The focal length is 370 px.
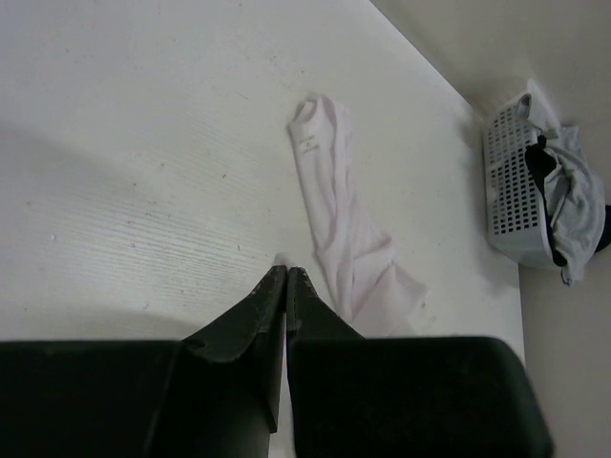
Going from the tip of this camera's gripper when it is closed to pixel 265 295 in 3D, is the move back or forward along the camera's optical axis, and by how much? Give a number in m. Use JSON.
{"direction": "back", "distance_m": 0.042}

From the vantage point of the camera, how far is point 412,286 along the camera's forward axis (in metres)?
0.501

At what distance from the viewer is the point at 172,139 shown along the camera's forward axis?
30.0 centimetres

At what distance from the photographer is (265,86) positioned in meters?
0.377

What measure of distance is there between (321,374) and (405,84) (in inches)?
24.31

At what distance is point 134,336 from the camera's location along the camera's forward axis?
0.258m

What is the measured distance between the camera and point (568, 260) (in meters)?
0.608

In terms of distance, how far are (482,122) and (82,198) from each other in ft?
2.509

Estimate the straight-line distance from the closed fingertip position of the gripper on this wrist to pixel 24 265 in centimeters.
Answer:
17.7

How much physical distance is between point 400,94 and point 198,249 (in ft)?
1.355

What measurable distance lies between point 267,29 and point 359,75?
0.500 ft

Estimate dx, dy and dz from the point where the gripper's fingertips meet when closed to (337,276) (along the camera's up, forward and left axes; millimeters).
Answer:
(-29, 255, -47)

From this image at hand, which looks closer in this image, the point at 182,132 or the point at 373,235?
the point at 182,132

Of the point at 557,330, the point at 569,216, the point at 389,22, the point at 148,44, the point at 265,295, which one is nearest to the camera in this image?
the point at 265,295

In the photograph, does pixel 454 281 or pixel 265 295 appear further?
pixel 454 281

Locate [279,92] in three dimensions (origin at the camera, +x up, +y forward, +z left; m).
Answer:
(0.149, 0.389, 0.020)

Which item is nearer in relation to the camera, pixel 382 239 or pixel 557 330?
pixel 382 239

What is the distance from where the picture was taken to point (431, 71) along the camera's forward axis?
0.644 m

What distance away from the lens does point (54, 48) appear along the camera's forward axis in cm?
25.3

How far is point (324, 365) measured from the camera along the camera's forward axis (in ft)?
0.104

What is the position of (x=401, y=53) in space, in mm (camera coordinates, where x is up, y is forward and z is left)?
(285, 583, -162)

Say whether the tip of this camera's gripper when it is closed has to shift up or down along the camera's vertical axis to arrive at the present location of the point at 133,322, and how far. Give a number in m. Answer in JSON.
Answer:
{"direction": "down", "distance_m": 0.045}

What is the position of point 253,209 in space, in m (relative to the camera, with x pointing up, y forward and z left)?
(0.023, 0.344, 0.042)

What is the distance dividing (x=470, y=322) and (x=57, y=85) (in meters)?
0.612

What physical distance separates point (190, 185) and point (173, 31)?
13.6cm

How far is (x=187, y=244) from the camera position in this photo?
0.295 meters

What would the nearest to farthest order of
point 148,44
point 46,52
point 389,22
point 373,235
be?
point 46,52
point 148,44
point 373,235
point 389,22
